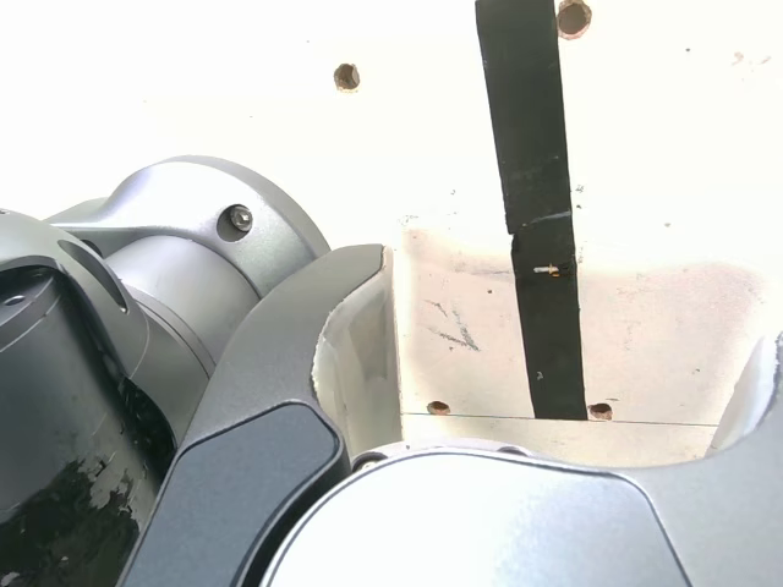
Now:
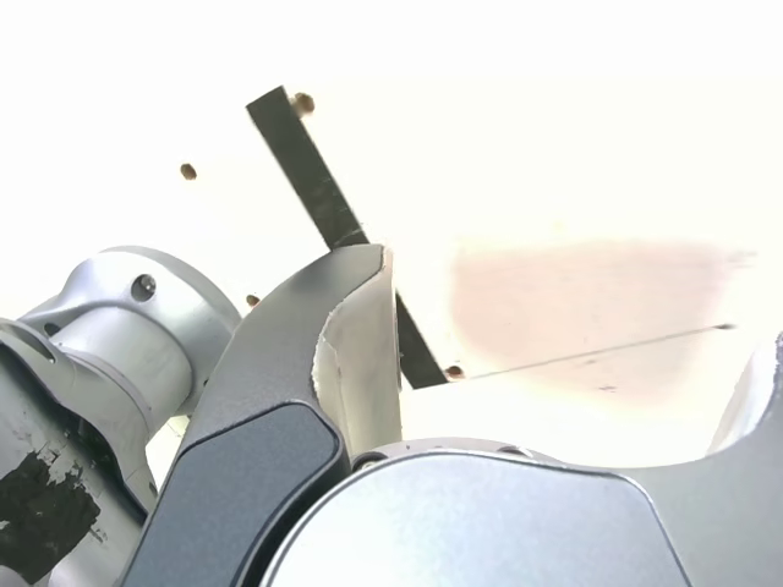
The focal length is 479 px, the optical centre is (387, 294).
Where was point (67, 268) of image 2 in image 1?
[116, 170]
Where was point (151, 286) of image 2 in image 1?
[242, 222]
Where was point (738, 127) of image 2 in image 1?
out of view
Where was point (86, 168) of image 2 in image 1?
[190, 36]
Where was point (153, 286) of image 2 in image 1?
[246, 222]
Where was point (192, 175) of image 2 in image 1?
[349, 84]
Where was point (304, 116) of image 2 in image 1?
[561, 39]
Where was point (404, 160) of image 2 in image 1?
[680, 137]
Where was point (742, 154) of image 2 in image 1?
out of view
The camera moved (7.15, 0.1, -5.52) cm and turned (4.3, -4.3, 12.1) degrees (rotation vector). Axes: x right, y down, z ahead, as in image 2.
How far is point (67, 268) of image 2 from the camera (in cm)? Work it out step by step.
In image 1: (116, 170)
Lens distortion: small
Corrected for the turn = (116, 170) rotated by (-4.3, 4.3, -12.1) degrees = (149, 264)
Shift in x = 149 - 67 = 82 px
Pixels from centre = 149 - 387 = -238 px
Depth = (focal length * move right - pixels from centre * move ahead) / shift = (479 * 7.15 - (-238) * (-5.52)) / 82 = (3424.85 - 1313.76) / 82 = 2111.09 / 82 = 25.7 cm
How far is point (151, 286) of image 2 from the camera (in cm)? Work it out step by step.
In image 1: (242, 222)
Lens distortion: small
Corrected for the turn = (242, 222) rotated by (-4.3, 4.3, -12.1) degrees = (273, 287)
Shift in x = 273 - 151 = 122 px
Pixels from centre = 273 - 387 = -114 px
Depth = (focal length * move right - pixels from centre * move ahead) / shift = (479 * 7.15 - (-114) * (-5.52)) / 122 = (3424.85 - 629.28) / 122 = 2795.57 / 122 = 22.9 cm
